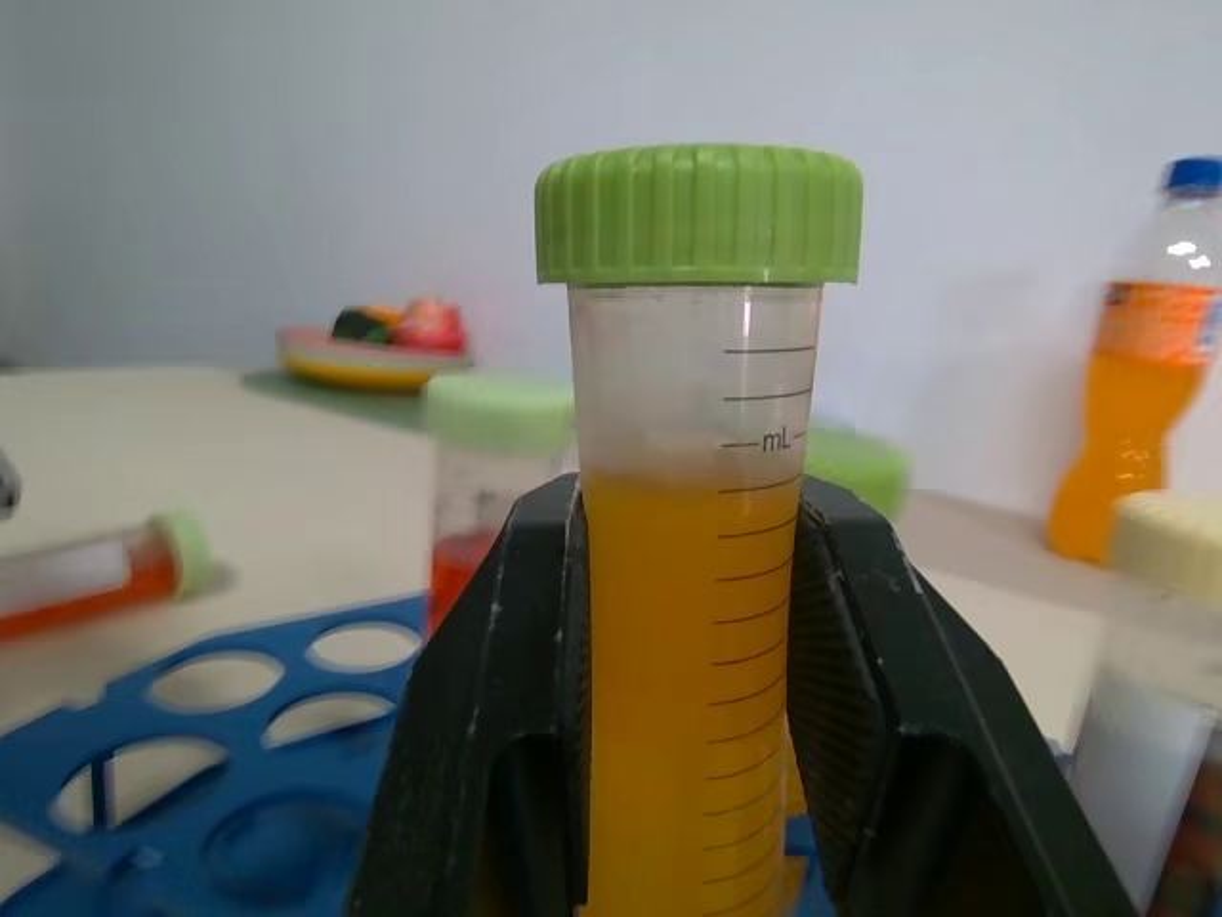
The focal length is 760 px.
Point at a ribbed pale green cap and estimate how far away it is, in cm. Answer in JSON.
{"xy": [745, 214], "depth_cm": 6.6}
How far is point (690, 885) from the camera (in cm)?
8.5
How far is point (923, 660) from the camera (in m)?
0.061
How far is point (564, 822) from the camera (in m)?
0.060
